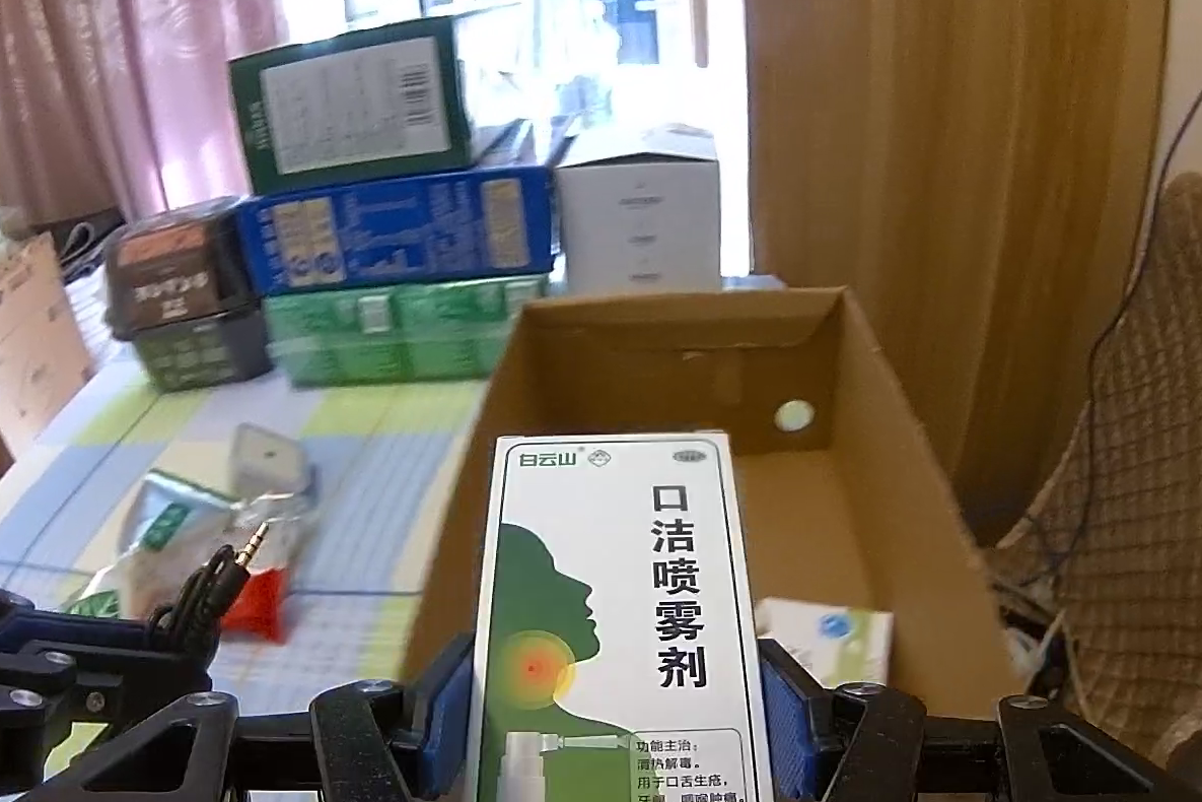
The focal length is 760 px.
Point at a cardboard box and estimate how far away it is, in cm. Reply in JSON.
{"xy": [637, 198], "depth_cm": 56.5}
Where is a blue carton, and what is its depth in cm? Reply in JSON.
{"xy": [479, 220], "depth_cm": 56.8}
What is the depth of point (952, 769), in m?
0.085
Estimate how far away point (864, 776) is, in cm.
7.3
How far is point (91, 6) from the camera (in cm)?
117.1
